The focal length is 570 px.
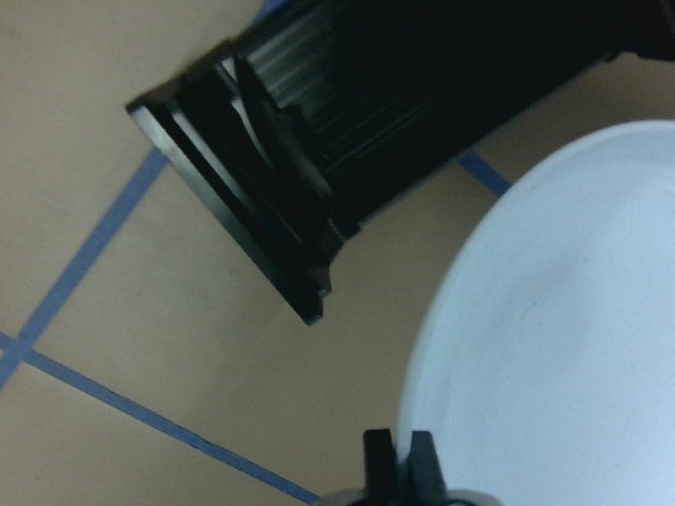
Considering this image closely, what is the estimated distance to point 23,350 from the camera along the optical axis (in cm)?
32.3

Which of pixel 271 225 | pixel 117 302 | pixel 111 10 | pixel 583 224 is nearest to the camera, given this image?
pixel 583 224

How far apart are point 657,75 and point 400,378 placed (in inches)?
9.30

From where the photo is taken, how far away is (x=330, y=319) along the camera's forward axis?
0.35 metres

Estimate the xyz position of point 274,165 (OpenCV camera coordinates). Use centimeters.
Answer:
(-2.7, -3.7, 24.4)

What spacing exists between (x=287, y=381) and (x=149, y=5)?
0.22m

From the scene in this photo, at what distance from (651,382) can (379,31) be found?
7.28 inches

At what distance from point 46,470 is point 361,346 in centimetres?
21.0

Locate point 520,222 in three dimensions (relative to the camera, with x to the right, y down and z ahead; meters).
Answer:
(0.064, -0.010, 0.197)

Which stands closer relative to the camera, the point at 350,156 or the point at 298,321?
the point at 350,156

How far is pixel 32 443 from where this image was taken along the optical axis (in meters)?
0.35

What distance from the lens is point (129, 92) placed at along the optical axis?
0.916 ft

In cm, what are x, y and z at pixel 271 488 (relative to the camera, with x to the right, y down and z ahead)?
(-4.5, 16.1, 38.8)

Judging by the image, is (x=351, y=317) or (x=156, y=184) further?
(x=351, y=317)

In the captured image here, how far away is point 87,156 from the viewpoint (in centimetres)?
28.8

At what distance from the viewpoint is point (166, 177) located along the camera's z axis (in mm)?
298

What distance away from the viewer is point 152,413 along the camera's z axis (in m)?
0.35

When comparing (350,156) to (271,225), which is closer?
(271,225)

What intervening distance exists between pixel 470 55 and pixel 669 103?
14.3cm

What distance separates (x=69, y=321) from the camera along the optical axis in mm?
320

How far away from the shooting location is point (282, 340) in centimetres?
34.6

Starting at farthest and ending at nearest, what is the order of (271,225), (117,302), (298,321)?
(298,321)
(117,302)
(271,225)
